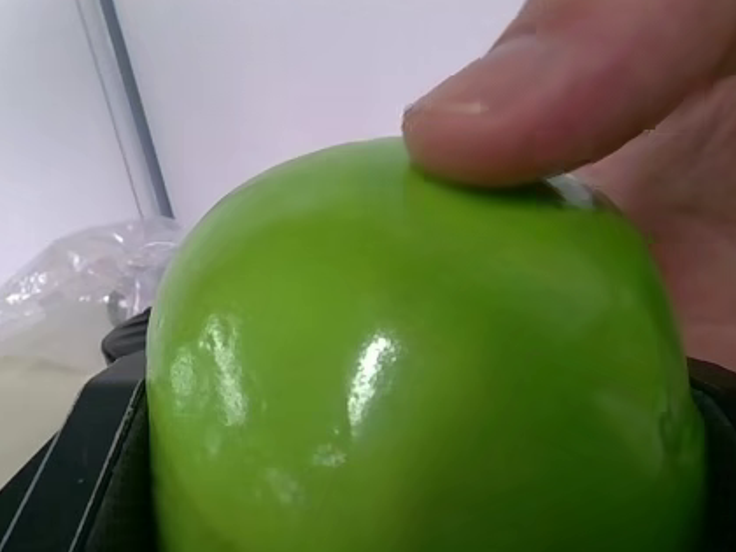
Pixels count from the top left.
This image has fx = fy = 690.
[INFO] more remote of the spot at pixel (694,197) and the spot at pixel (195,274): The spot at pixel (694,197).
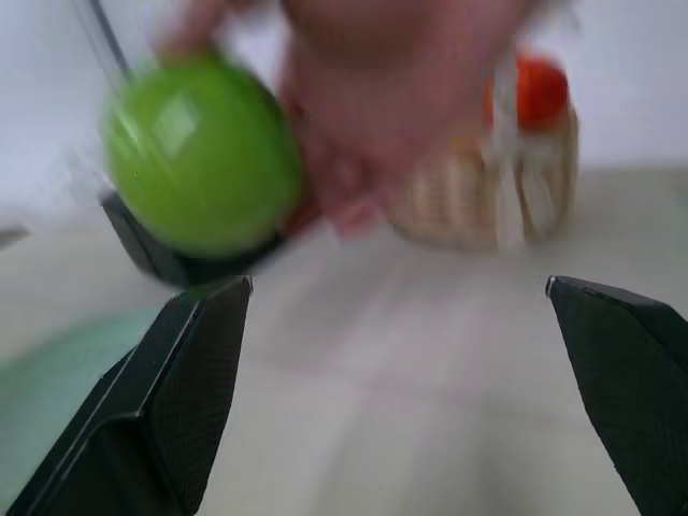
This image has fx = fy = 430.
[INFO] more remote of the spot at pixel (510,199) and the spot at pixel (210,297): The spot at pixel (510,199).
